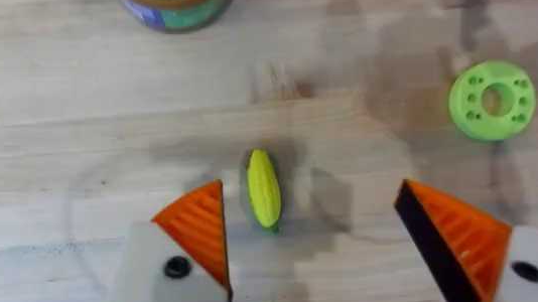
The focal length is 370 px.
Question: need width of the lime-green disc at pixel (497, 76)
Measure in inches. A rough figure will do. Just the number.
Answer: 4

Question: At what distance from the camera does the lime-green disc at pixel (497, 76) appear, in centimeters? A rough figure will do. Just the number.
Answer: 40

